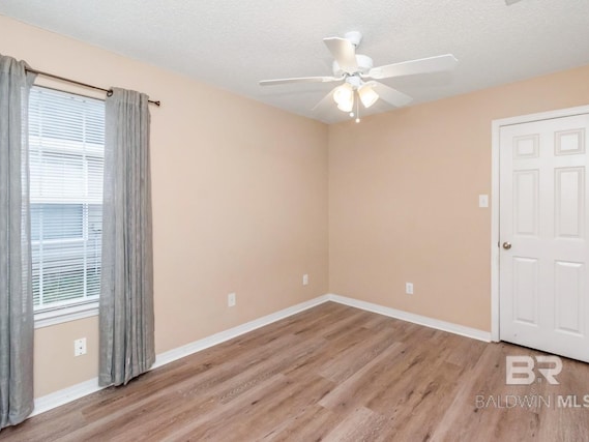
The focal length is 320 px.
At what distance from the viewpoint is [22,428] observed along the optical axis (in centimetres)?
195

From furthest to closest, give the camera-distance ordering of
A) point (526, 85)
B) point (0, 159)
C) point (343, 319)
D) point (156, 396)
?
point (343, 319), point (526, 85), point (156, 396), point (0, 159)

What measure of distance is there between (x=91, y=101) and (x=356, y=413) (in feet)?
9.18

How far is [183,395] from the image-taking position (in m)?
2.24

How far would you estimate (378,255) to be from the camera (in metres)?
3.86

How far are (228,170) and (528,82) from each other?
9.32ft

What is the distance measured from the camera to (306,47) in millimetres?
2221

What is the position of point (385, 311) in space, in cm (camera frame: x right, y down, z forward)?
(111, 109, 379)

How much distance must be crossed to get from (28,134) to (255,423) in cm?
225

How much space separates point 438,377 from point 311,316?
5.42 ft

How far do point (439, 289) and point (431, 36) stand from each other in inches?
95.3

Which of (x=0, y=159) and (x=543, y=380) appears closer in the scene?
(x=0, y=159)

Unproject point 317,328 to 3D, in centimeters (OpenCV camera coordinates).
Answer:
(25, 116, 340)

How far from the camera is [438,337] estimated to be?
10.2 feet

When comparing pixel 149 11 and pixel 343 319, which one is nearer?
pixel 149 11

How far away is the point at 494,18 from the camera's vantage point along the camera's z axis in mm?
1844

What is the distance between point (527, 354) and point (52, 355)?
371cm

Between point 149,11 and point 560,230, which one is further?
point 560,230

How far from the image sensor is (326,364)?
2635mm

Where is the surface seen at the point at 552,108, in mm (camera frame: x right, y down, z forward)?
(2180, -953, 2594)

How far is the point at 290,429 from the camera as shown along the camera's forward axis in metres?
1.90

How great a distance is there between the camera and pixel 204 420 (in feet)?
6.53

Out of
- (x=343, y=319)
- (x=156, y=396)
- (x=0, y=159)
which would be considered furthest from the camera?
(x=343, y=319)
